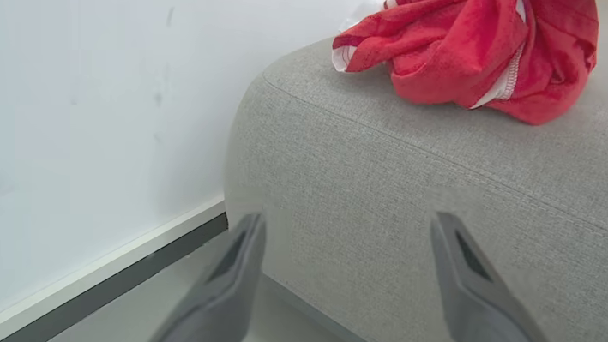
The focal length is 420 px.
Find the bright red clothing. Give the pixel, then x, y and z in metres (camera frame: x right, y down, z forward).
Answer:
(491, 39), at (0.137, -0.096, 0.301)

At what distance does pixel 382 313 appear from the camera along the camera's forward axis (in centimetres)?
36.8

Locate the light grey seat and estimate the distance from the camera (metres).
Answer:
[567,186], 0.286 metres

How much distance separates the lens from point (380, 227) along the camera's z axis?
345mm

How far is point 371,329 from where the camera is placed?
0.383 meters

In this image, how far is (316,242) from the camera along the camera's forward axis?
1.285ft

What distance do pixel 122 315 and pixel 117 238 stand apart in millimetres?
97

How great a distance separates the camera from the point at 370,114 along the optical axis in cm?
35.9

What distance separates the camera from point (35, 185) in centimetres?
44.3

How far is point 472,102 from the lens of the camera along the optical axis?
1.033 feet

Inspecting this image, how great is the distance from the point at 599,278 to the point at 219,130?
49.1 cm

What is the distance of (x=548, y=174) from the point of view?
293mm

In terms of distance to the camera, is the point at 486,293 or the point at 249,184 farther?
the point at 249,184

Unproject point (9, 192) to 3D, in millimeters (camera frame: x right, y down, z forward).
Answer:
(-283, 21, 425)

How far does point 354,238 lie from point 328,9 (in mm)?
464

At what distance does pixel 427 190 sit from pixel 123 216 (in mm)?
389

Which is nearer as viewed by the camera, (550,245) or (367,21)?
(550,245)

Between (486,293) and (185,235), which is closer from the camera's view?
(486,293)

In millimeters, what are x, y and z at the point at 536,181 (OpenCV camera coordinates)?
(172, 7, 293)
